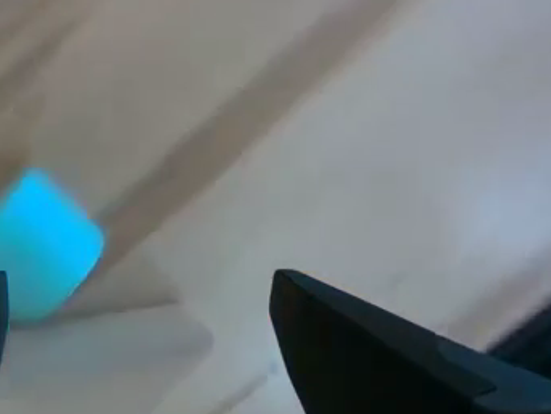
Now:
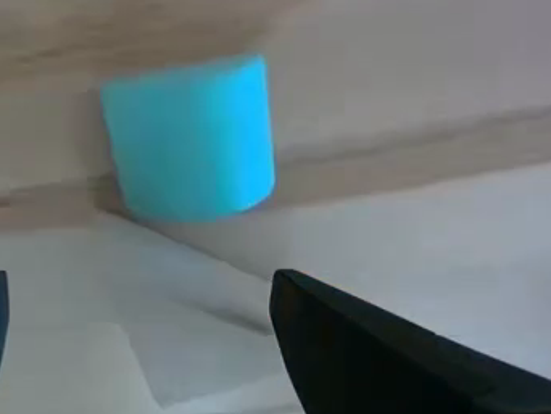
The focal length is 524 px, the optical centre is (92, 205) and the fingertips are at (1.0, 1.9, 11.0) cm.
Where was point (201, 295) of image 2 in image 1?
[102, 349]
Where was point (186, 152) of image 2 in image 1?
[15, 265]
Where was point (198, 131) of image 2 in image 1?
[13, 247]
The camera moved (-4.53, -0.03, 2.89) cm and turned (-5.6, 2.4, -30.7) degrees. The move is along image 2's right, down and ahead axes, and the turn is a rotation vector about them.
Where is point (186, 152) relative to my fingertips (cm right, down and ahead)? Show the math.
In image 1: (15, 265)
Lens distortion: small
Without the rotation = (15, 265) rotated by (5.6, -2.4, 30.7) degrees = (-13, 163)
Parallax in x = -13 - 186 = -199 px
Pixels from centre = -13 - 92 = -105 px
Depth = (focal length × move right - pixels from centre × move ahead) / parallax = (524 × (-4.53) - (-105) × 2.89) / (-199) = (-2373.72 - (-303.45)) / (-199) = -2070.27 / (-199) = 10.4 cm
Right of the camera = (x - centre x) × depth / focal length = (186 - 92) × 10.4 / 524 = 1.9 cm
Down from the camera = (y - centre y) × depth / focal length = (152 - 205) × 10.4 / 524 = -1.1 cm
Offset = (right, down, depth) - fingertips = (1.9, -1.1, 10.4) - (1.0, 1.9, 11.0) = (0.9, -3.0, -0.6) cm
Would the fingertips close on that exact spot? no
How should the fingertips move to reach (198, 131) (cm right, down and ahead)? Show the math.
In image 1: (13, 247)
Lens distortion: small
Without the rotation = (13, 247) rotated by (5.6, -2.4, 30.7) degrees = (-6, 146)
Parallax in x = -6 - 198 = -204 px
Pixels from centre = -6 - 92 = -98 px
Depth = (focal length × move right - pixels from centre × move ahead) / parallax = (524 × (-4.53) - (-98) × 2.89) / (-204) = (-2373.72 - (-283.22)) / (-204) = -2090.5 / (-204) = 10.2 cm
Right of the camera = (x - centre x) × depth / focal length = (198 - 92) × 10.2 / 524 = 2.1 cm
Down from the camera = (y - centre y) × depth / focal length = (131 - 205) × 10.2 / 524 = -1.4 cm
Offset = (right, down, depth) - fingertips = (2.1, -1.4, 10.2) - (1.0, 1.9, 11.0) = (1.1, -3.3, -0.8) cm
Would the fingertips close on that exact spot? no
